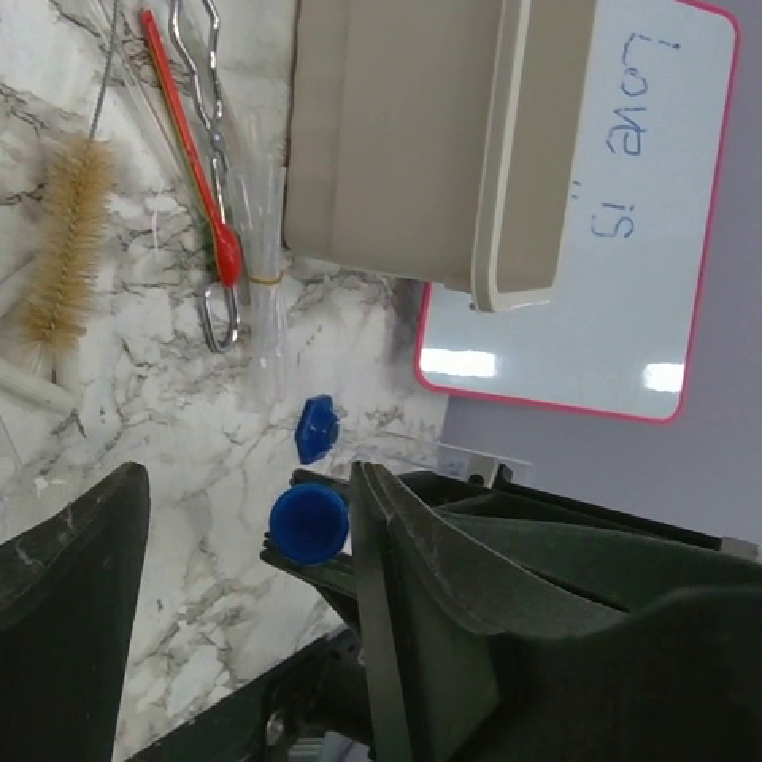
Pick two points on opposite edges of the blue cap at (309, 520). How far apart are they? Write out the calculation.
Physical size ≈ 1.9 cm
Edges: (309, 484), (309, 564)
Size in the image = 564 - 484 = 80 px
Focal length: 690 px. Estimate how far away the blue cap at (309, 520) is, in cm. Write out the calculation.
Distance = focal length · physical size / size in the image = 690 · 1.9 / 80 = 16.4 cm
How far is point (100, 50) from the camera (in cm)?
29.8
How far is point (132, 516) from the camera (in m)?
0.124
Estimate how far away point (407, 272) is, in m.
0.396
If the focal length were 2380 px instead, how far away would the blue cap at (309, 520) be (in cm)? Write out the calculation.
Distance = focal length · physical size / size in the image = 2380 · 1.9 / 80 = 56.5 cm
